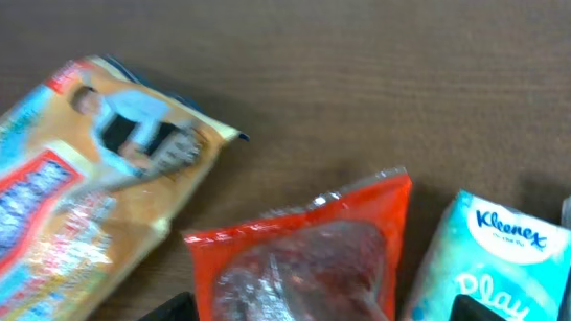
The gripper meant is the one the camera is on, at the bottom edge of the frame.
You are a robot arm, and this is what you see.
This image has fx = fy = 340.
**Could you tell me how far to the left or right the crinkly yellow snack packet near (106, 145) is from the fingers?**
left: 11.5 cm

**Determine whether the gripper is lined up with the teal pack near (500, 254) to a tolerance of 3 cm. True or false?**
false

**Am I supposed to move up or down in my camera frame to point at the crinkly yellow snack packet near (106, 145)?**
up

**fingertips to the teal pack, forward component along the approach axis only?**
4.1 cm

